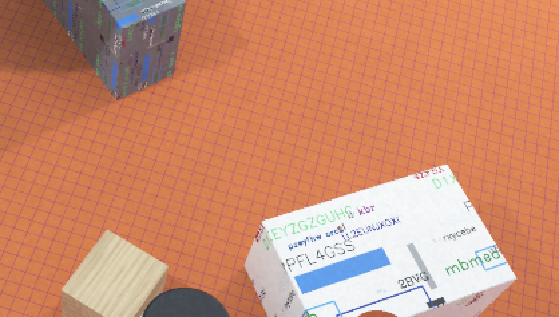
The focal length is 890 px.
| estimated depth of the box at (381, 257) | 67.1 cm. |
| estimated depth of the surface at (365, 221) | 68.5 cm. |
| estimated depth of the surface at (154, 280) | 63.3 cm. |
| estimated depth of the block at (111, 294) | 62.0 cm. |
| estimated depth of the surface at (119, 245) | 64.2 cm. |
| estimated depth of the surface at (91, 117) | 77.7 cm. |
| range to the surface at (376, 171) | 80.7 cm. |
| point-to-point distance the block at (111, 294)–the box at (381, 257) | 20.1 cm. |
